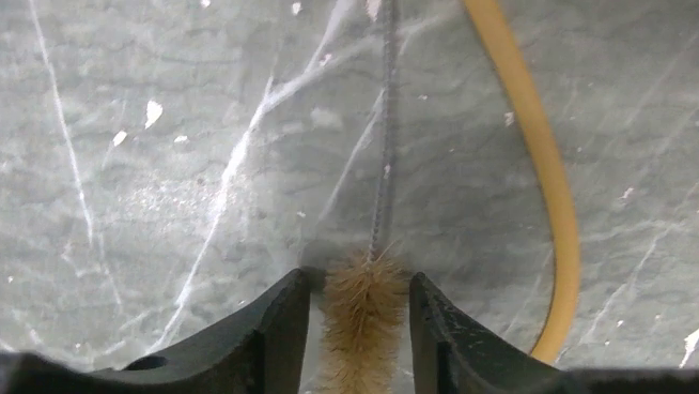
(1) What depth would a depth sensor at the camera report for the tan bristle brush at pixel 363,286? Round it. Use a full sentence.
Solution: Along the camera's viewing axis, the tan bristle brush at pixel 363,286 is 6 inches out.
